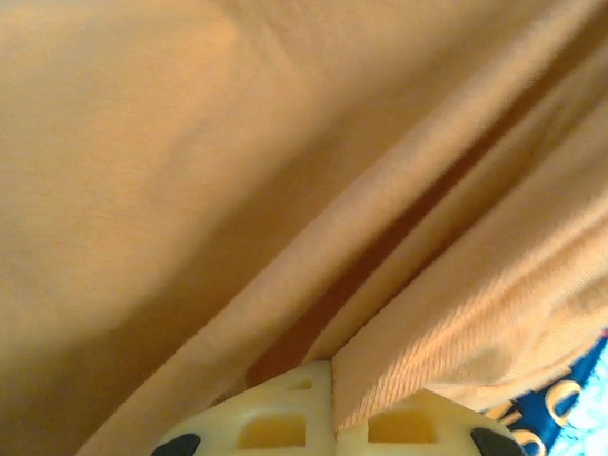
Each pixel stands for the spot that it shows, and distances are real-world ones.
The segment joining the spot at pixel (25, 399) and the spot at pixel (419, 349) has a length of 11 cm.
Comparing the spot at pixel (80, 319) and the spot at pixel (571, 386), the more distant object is the spot at pixel (571, 386).
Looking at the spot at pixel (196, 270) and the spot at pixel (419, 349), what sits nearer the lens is the spot at pixel (419, 349).
